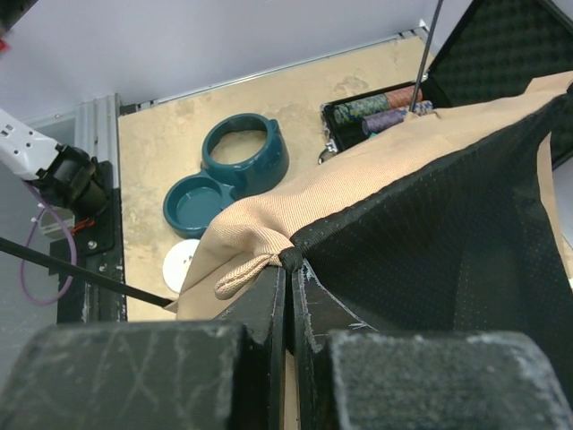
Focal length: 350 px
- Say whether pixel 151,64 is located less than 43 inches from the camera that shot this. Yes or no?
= Yes
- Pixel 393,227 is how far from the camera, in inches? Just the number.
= 7.2
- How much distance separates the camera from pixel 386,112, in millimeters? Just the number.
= 643
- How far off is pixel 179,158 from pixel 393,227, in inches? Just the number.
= 23.6
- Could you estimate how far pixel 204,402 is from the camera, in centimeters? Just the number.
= 3.0
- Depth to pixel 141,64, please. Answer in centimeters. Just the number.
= 75.0
